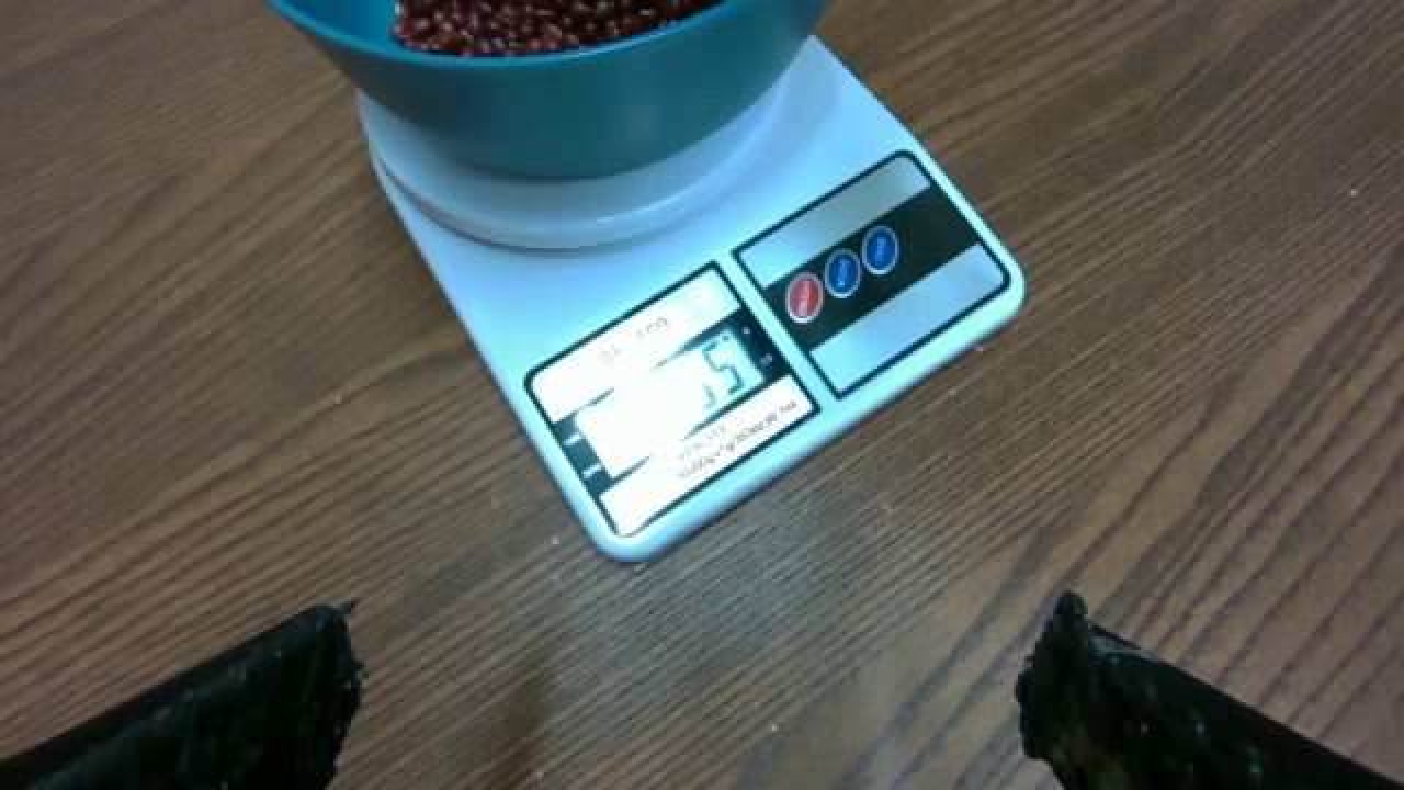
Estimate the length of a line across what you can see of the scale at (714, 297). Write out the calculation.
Actual size ≈ 15.0 cm
Edge pixels: (477, 344), (874, 98)
Apparent size = √((874 − 477)² + (344 − 98)²) = 467 px
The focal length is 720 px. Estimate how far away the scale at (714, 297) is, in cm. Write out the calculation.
Distance = focal length × actual size ÷ apparent size = 720 × 15.0 ÷ 467 = 23.1 cm
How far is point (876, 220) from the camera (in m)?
0.220
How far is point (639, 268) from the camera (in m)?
0.216
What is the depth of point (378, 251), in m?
0.249
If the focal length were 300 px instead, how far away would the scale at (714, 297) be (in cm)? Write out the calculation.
Distance = focal length × actual size ÷ apparent size = 300 × 15.0 ÷ 467 = 9.6 cm
